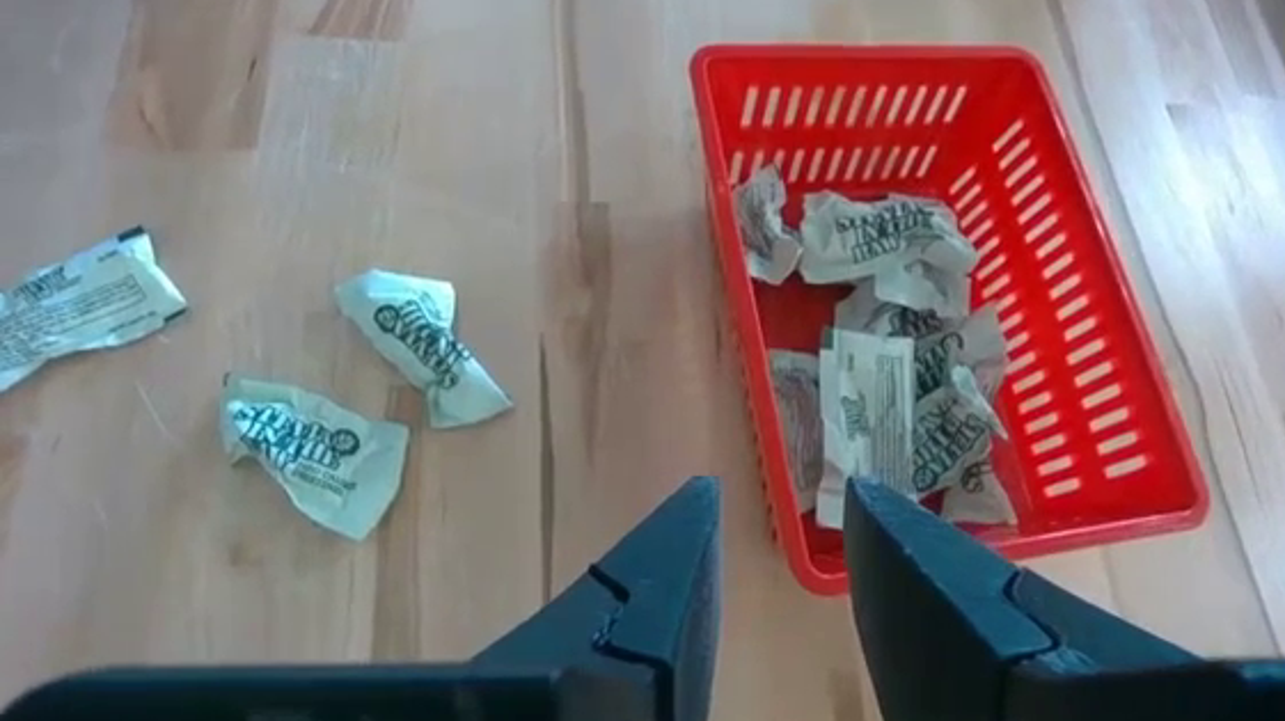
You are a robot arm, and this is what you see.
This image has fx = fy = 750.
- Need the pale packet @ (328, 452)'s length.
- 4.7 cm
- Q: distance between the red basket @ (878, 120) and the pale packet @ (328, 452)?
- 19.2 cm
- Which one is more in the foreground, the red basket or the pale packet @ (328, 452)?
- the pale packet
